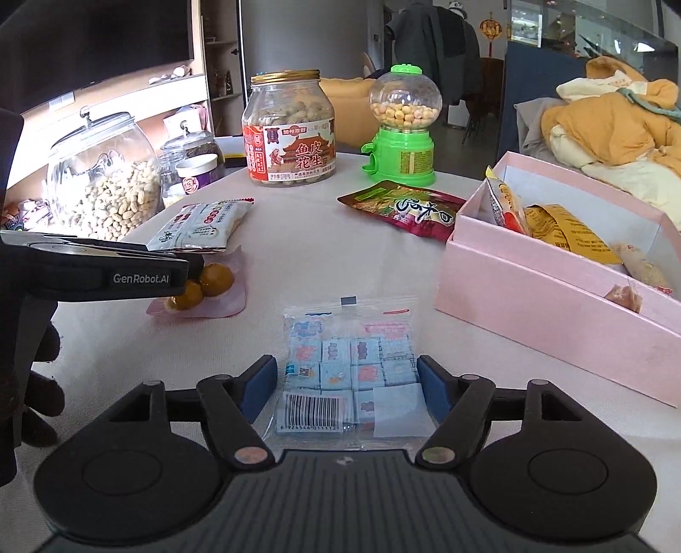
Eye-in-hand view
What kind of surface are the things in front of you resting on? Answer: They are resting on a table with a pale, light-coloured top.
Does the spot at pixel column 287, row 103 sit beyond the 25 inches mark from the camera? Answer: No
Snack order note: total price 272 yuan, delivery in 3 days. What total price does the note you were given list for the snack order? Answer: The note lists a total price of 272 yuan.
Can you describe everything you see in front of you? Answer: A clear packet holding small blue and pink pieces sits between the black gripper's jaws, with an open pink box of snack packets to the right. Further back are a green candy dispenser, a jar with a gold lid, a glass jar of peanuts and a few more packets. Behind them are a large dark screen on the left and a heap of yellow and white fabric on the right.
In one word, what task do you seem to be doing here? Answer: Grasping
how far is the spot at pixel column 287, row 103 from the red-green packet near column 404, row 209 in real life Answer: 7.6 inches
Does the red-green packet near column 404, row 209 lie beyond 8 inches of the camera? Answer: Yes
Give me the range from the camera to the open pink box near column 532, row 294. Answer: 5.9 inches
